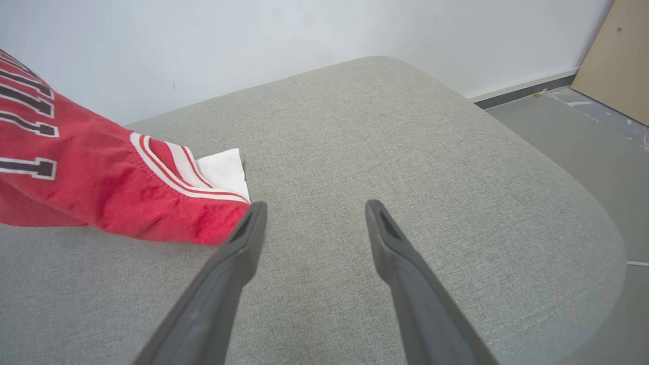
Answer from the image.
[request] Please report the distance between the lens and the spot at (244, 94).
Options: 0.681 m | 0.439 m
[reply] 0.439 m
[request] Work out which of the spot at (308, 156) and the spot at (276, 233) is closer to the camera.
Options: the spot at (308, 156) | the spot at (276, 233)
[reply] the spot at (276, 233)
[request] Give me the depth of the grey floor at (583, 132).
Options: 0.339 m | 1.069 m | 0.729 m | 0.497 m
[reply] 0.729 m
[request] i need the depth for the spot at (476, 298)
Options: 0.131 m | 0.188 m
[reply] 0.188 m
